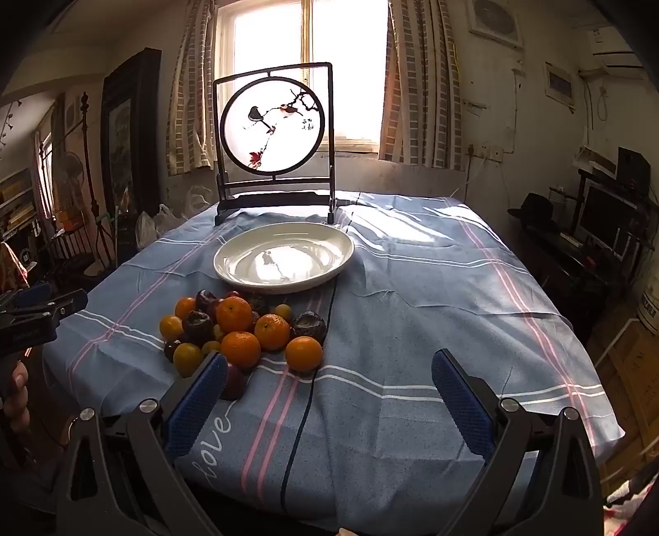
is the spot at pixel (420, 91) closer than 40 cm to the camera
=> No.
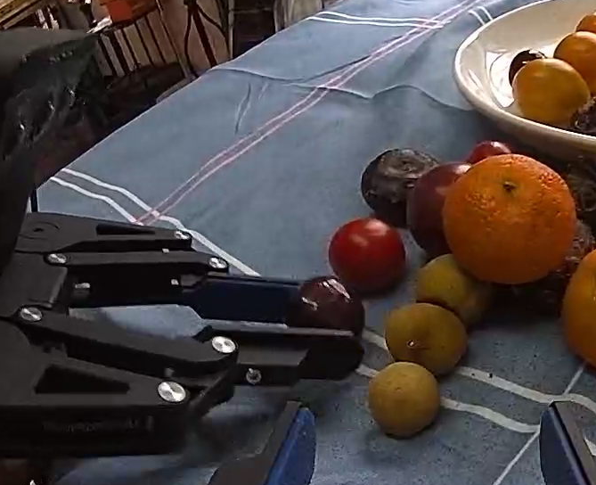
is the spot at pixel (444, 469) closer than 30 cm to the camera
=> Yes.
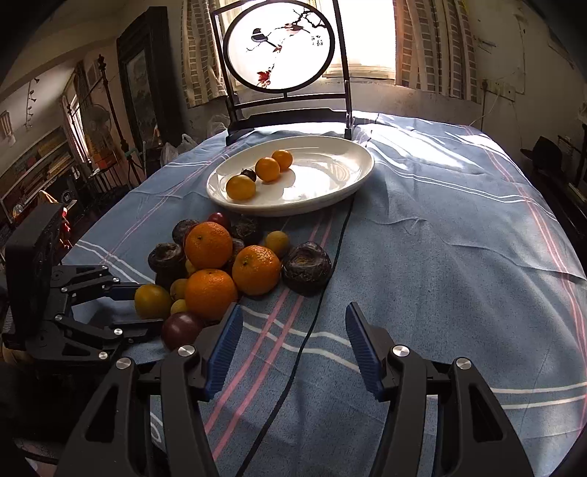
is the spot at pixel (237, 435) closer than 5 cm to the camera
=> No.
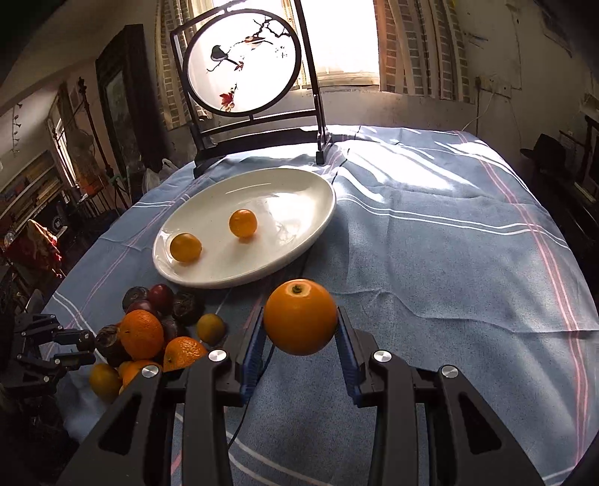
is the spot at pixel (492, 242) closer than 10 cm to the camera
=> No.
